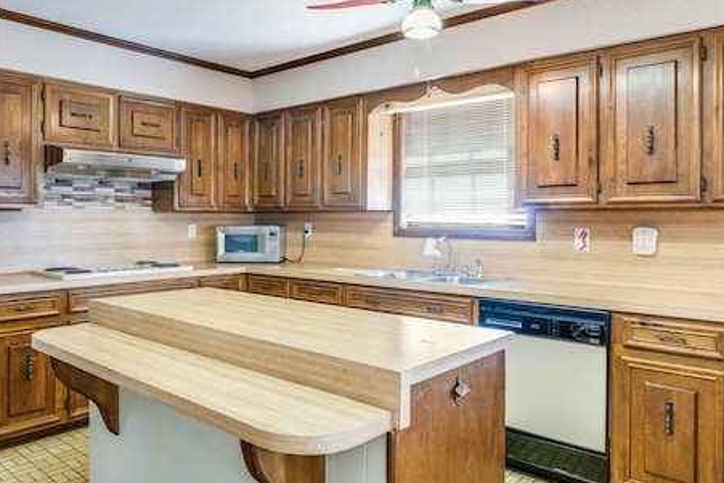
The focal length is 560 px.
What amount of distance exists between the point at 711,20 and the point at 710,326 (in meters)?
1.41

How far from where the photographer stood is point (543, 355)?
2.88 meters

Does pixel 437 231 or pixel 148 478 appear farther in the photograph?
pixel 437 231

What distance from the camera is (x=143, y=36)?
12.2 ft

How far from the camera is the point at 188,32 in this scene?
3.68 m

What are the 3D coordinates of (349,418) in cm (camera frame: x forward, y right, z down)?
(131, -3, 41)

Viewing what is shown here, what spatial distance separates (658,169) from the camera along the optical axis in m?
2.92

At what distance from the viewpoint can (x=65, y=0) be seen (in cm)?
307

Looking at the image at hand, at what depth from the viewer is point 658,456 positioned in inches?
103

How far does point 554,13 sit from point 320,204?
203 cm

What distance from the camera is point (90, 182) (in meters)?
3.96

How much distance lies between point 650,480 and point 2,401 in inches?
130

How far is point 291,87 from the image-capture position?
4520 millimetres

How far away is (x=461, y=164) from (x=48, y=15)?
9.32ft

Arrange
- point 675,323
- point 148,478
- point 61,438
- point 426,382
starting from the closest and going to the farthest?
point 426,382 → point 148,478 → point 675,323 → point 61,438

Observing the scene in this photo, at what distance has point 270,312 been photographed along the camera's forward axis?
2159 millimetres

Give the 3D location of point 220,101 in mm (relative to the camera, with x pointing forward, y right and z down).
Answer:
(4552, -1174, -1157)

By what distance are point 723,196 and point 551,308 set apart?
0.91m

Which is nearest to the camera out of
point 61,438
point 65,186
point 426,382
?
point 426,382

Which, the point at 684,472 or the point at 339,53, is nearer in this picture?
the point at 684,472

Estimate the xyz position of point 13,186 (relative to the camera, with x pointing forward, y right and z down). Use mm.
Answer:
(3255, -2141, -336)

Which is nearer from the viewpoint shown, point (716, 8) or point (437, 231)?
point (716, 8)

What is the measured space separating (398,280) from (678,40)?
1.86m
